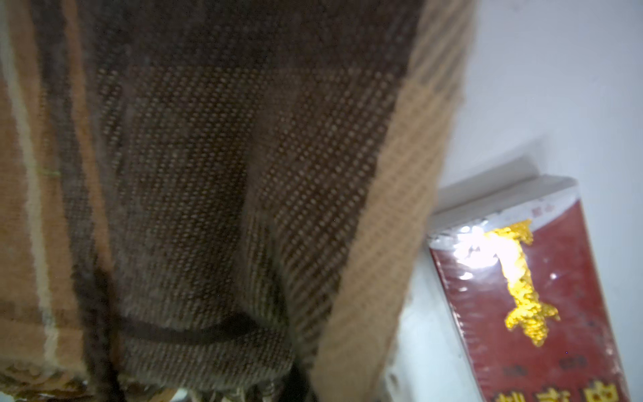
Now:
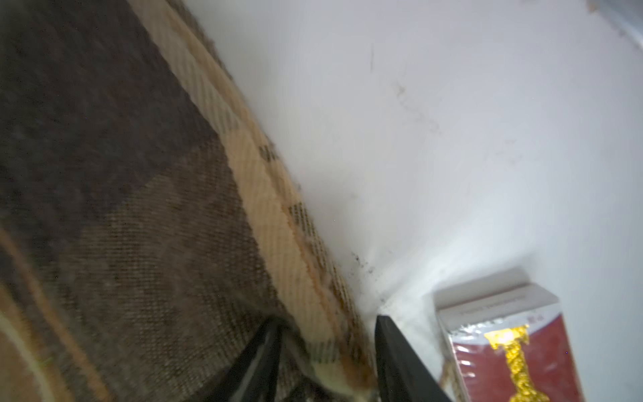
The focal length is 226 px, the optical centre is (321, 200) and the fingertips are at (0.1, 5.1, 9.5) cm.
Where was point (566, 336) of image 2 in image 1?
[584, 230]
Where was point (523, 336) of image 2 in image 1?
[524, 234]
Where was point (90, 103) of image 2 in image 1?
out of view
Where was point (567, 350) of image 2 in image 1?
[585, 248]
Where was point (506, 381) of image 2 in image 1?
[502, 294]
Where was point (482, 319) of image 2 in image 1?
[471, 217]
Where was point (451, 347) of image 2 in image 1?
[433, 257]
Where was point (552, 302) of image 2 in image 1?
[566, 186]
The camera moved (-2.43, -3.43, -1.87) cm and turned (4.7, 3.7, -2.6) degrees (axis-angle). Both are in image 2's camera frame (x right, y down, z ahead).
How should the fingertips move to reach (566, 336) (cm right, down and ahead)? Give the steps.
Match in image 1: (584, 230)
Lens distortion: small, but non-square pixels can throw off triangulation
Depth ≈ 9.4 cm
Right of the camera ≈ 10.2 cm
Down from the camera ≈ 5.3 cm
Offset = (right, down, depth) − fingertips = (10.2, 5.3, 9.4) − (0.1, 5.1, 9.5) = (10.1, 0.2, -0.1) cm
Between the fingers? no
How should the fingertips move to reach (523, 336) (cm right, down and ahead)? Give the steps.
Match in image 1: (524, 234)
Lens distortion: small, but non-square pixels can throw off triangulation
Depth ≈ 9.5 cm
Right of the camera ≈ 8.6 cm
Down from the camera ≈ 5.4 cm
Offset = (right, down, depth) − fingertips = (8.6, 5.4, 9.5) − (0.1, 5.1, 9.5) = (8.5, 0.3, 0.0) cm
Between the fingers? no
